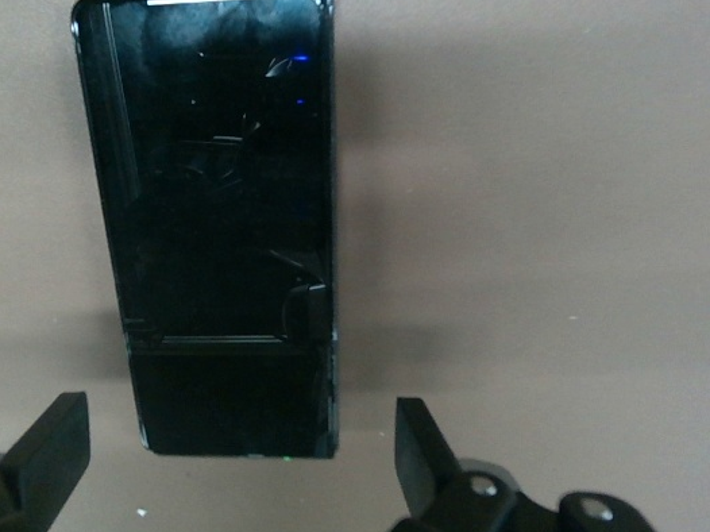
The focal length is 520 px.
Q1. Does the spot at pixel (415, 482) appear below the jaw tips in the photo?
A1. Yes.

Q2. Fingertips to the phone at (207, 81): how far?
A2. 0.100 metres away.

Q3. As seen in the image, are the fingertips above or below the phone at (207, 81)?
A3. In the image, the fingertips are below the phone at (207, 81).

